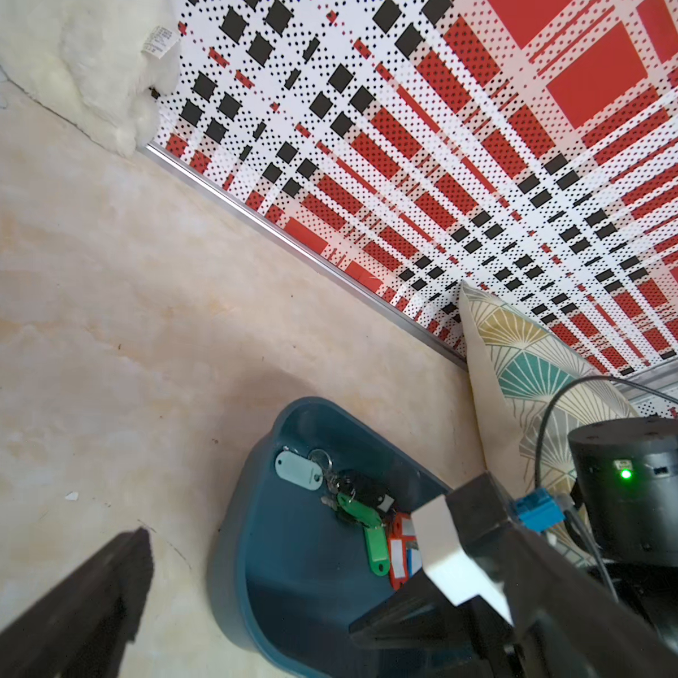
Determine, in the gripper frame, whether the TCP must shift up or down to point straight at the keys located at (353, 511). The gripper should go down.
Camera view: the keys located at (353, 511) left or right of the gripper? Right, judging by the image.
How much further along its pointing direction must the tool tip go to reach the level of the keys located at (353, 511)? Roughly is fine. I'd say 18 cm.
